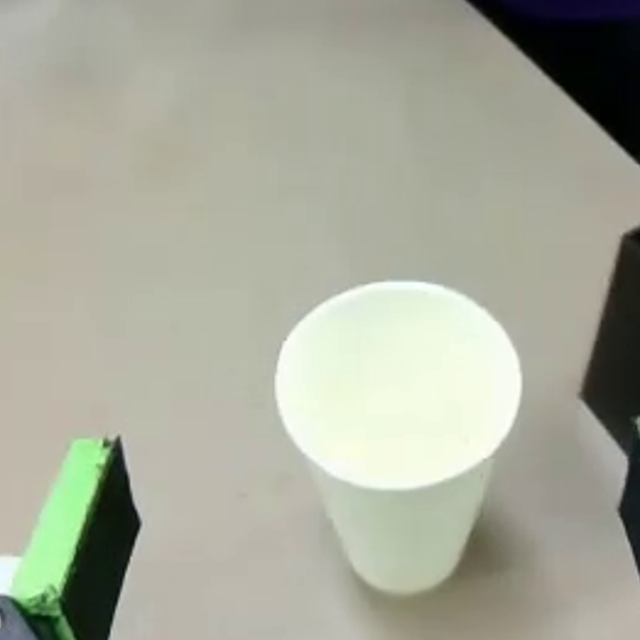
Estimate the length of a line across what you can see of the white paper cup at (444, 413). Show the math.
Physical size ≈ 8.3 cm
Edges: (312, 477), (520, 377)
Apparent size = √((520 - 312)² + (477 - 377)²) = 231 px
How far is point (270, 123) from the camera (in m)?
0.653
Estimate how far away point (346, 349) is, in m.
0.357
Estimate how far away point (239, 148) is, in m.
0.640
